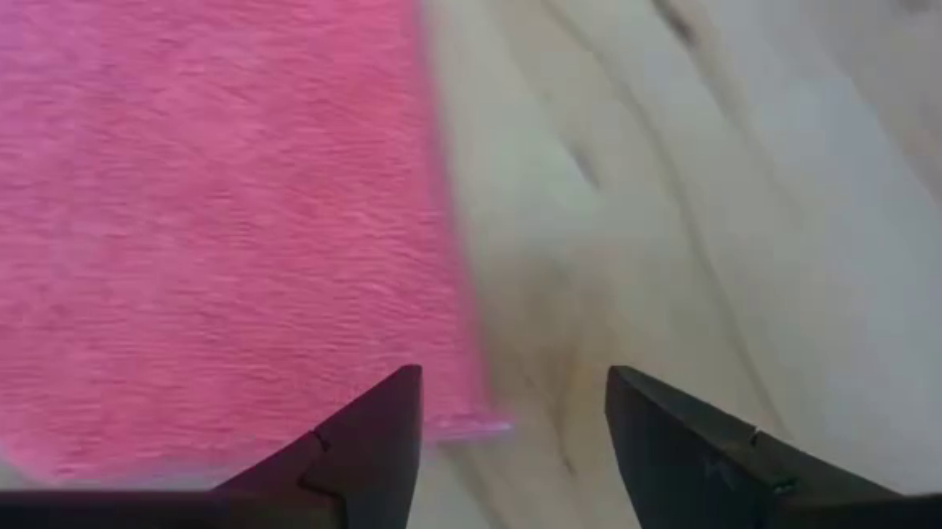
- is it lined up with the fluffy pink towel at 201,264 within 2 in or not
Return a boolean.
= false
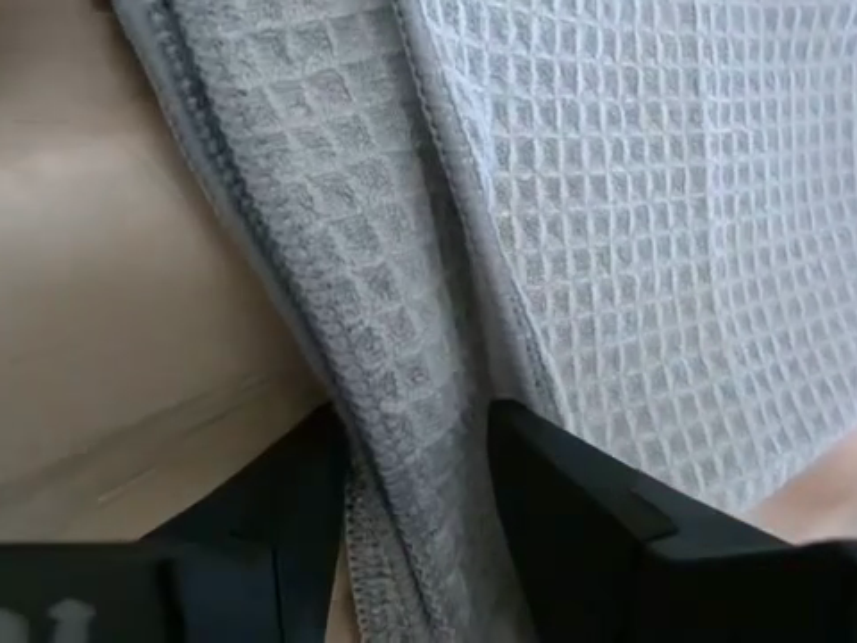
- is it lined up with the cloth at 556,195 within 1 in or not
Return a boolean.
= false
